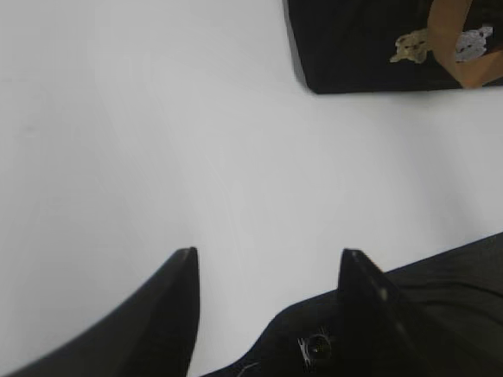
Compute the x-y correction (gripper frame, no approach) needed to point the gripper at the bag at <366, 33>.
right 2.7in / up 2.2in
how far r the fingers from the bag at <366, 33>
9.0in
